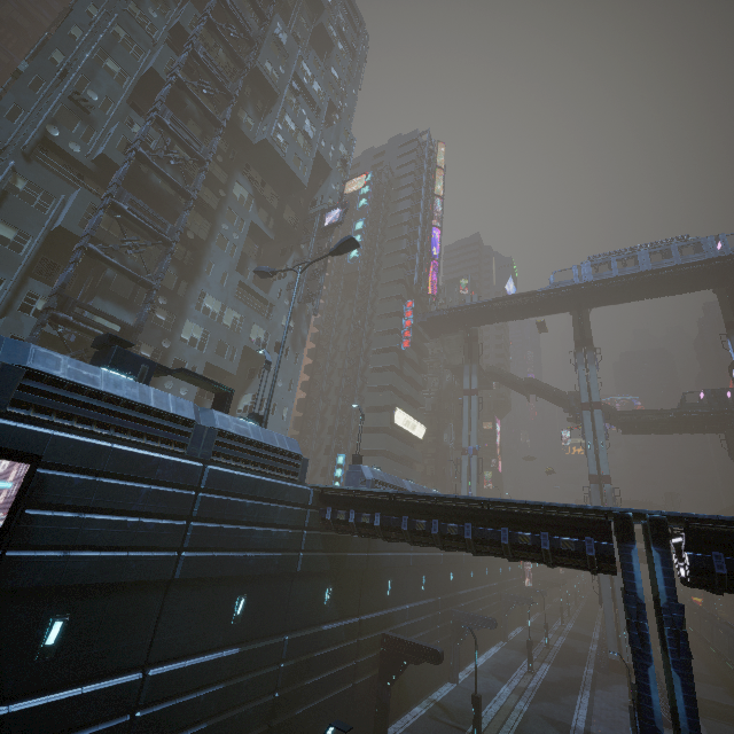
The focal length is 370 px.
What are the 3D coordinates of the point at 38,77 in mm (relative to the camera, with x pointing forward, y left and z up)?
(24547, 21977, 19369)

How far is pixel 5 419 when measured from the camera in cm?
905

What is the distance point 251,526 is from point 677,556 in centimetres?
1526

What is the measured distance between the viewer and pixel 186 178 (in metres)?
28.1

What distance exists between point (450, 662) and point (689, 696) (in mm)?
24584

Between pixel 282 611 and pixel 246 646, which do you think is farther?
pixel 282 611

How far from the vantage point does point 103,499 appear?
1028 cm

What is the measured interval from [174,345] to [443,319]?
40298mm

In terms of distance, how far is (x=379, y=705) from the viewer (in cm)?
2011

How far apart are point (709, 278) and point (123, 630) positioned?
58.9 m

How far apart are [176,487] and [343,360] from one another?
149 ft

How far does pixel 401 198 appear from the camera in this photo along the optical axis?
66062 mm

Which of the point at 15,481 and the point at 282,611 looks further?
the point at 282,611

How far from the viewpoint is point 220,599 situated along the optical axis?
43.4 ft

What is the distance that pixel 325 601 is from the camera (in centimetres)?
1794

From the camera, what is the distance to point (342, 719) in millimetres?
18125

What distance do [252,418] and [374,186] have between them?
61.2 metres

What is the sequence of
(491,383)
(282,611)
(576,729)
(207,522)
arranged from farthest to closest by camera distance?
(491,383)
(576,729)
(282,611)
(207,522)

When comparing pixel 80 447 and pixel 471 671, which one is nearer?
pixel 80 447

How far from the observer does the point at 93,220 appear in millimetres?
21297

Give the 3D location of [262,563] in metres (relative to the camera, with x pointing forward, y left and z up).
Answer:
(14.70, 4.20, -7.88)

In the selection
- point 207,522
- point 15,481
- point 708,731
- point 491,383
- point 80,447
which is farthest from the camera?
point 491,383

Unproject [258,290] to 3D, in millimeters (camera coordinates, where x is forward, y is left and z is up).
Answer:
(35250, 10410, 7325)
